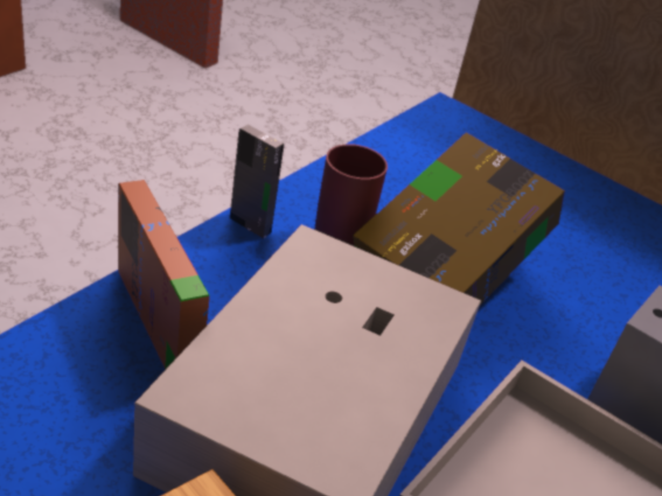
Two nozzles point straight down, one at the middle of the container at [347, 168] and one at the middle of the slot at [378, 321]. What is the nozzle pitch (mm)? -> 160
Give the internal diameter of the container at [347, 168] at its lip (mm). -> 44
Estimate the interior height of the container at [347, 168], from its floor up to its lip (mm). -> 72
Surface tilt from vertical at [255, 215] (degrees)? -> 0
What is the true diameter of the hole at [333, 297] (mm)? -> 11
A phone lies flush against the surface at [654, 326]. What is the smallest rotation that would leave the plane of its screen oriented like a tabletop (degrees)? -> 0
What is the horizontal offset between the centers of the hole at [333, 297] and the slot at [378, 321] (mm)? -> 33
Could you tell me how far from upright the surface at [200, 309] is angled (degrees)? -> 0
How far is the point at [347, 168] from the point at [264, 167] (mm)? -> 70
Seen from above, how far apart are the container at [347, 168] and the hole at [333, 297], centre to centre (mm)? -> 142
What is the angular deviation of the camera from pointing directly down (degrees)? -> 53
